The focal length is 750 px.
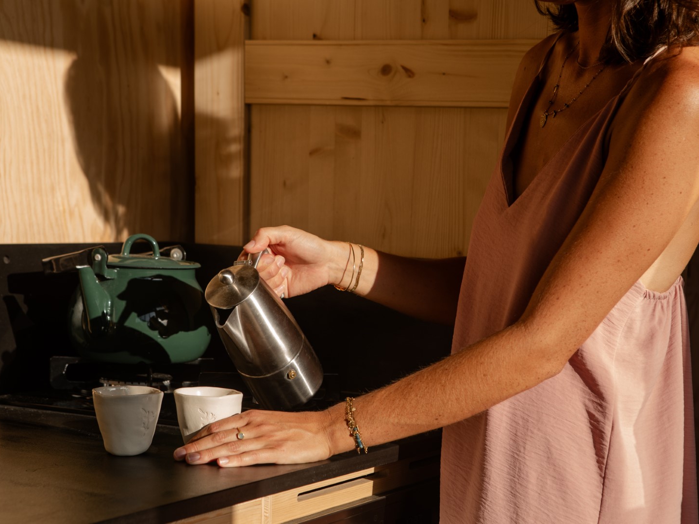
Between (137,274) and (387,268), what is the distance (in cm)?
50

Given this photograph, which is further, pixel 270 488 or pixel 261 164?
pixel 261 164

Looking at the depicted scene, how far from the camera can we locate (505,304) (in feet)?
3.32

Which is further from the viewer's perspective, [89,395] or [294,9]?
[294,9]

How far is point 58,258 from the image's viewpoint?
1429 mm

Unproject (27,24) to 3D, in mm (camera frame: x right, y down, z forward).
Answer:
(-665, -491, 1558)

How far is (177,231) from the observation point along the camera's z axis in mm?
1942

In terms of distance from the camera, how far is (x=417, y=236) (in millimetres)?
1656

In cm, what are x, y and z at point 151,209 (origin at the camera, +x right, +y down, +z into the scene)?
(-49, -13, 187)

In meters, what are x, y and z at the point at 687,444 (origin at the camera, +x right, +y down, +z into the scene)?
(0.48, 0.26, 1.06)

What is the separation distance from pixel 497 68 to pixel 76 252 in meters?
0.96

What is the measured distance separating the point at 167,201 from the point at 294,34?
53 cm

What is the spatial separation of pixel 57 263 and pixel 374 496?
0.74m

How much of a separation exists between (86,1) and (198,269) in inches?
26.4

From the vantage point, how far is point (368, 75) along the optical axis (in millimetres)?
1648

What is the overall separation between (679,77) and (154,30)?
1.38 m

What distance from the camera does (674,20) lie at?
2.85 feet

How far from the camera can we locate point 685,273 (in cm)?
139

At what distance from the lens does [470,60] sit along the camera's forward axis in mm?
1560

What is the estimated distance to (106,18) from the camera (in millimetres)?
1732

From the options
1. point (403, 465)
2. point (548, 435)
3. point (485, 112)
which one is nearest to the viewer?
point (548, 435)

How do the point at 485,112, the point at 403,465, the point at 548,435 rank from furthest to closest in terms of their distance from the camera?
the point at 485,112 > the point at 403,465 > the point at 548,435

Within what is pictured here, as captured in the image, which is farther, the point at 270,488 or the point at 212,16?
the point at 212,16
